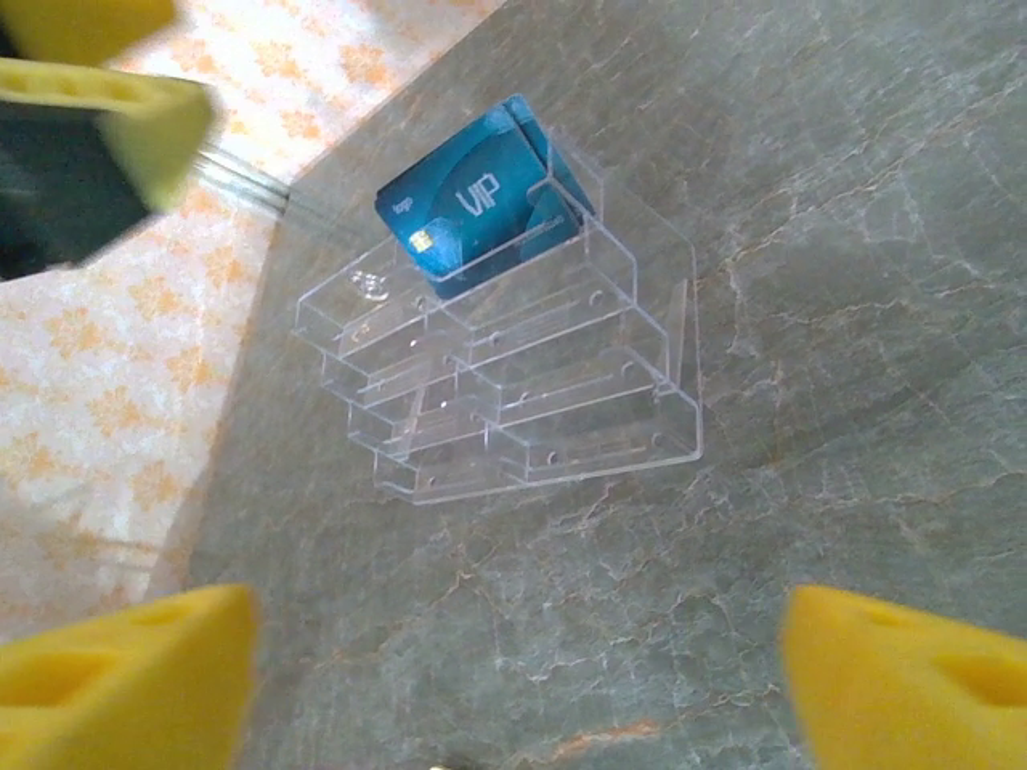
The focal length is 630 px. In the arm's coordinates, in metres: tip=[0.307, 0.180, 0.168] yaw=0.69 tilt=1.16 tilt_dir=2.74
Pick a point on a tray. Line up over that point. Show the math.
Tray: at (562, 438)
Spot straight below the gripper: (890, 665)
Offset right in the image ≈ -0.122 m
Offset up in the image ≈ 0.110 m
Image right, in the arm's axes = (cos(yaw), sin(yaw)) = (cos(0.69), sin(0.69)) = (0.771, 0.637)
Image up, in the arm's axes = (-sin(yaw), cos(yaw)) = (-0.637, 0.771)
Move = offset right × image right + offset up × image up = -0.122 × (0.771, 0.637) + 0.110 × (-0.637, 0.771) = (-0.164, 0.007) m
Goal = tip + move = (0.307, 0.180) + (-0.164, 0.007) = (0.143, 0.187) m
Distance to move = √((-0.164)² + 0.007²) = 0.164 m
Lined up before moving (within 0.02 m)? 0.164 ≥ 0.02, so no
